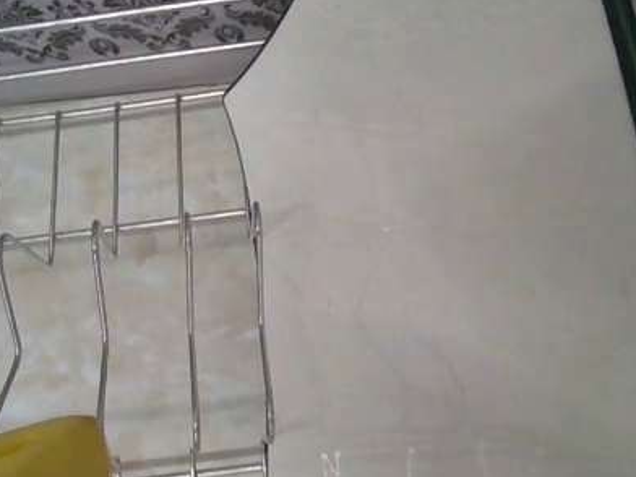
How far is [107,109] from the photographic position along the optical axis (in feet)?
1.105

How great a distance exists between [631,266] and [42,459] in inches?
3.10

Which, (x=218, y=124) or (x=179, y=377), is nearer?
(x=179, y=377)

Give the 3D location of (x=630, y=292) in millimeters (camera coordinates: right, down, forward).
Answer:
(42, 7, 82)

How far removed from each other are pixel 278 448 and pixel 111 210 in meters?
0.144

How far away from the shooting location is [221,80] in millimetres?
329

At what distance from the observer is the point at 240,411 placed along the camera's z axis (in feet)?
0.979

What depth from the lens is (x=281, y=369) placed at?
288 mm

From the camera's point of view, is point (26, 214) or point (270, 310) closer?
point (270, 310)

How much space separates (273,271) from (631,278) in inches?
8.81

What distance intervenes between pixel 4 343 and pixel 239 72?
173mm

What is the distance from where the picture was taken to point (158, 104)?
1.105ft

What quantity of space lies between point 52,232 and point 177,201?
64 millimetres

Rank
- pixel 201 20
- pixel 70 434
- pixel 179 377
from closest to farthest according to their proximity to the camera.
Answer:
pixel 70 434
pixel 201 20
pixel 179 377

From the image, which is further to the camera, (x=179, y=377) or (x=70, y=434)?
(x=179, y=377)

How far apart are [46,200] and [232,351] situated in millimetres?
126

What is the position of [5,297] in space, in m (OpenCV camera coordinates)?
(-0.150, 0.028, 0.325)

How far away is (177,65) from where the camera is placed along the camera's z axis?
31.7 cm

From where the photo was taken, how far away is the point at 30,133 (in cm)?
34.7

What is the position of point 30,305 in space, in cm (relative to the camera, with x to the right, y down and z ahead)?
(-13.9, 3.2, 32.5)

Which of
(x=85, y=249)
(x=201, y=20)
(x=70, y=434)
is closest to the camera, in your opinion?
(x=70, y=434)

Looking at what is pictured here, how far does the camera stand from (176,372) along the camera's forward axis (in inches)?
12.08

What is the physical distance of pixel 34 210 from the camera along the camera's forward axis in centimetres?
33.6
